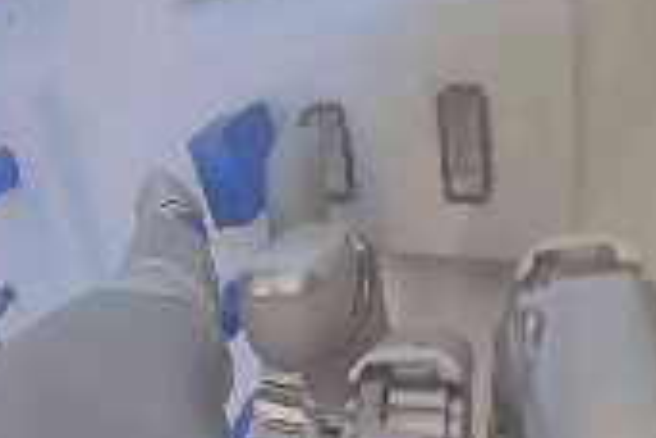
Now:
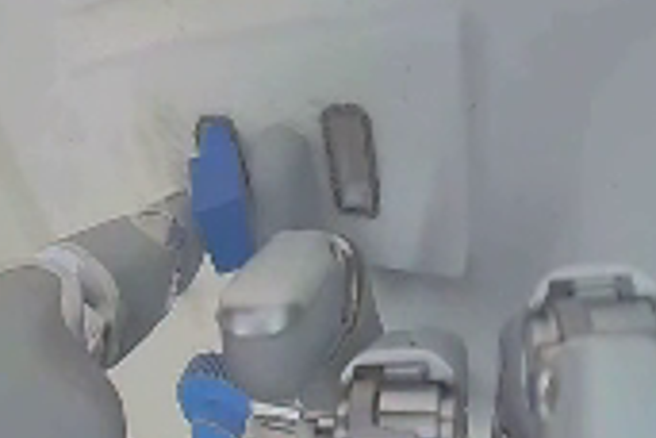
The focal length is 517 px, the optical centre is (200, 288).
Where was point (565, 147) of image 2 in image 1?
[655, 129]
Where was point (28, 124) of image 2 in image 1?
[103, 133]
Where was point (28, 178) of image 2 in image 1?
[92, 195]
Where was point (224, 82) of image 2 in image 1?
[335, 69]
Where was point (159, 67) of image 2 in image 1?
[268, 57]
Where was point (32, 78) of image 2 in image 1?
[116, 81]
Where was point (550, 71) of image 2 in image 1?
[642, 55]
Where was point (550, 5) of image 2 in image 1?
out of view
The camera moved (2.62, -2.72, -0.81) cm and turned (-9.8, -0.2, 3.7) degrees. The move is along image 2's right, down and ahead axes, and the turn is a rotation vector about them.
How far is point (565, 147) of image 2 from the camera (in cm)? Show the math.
In image 1: (655, 129)
Lens distortion: too large to triangulate
Estimated depth ≈ 9.0 cm
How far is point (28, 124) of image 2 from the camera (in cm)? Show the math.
In image 1: (103, 133)
Lens distortion: too large to triangulate
Estimated depth ≈ 19.3 cm
